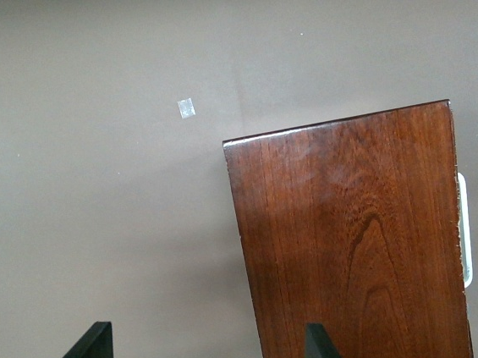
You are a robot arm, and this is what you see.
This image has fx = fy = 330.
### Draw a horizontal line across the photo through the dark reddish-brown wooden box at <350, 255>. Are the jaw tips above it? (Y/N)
N.

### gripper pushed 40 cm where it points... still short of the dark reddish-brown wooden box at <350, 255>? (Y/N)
N.

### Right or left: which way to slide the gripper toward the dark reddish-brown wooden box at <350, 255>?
right

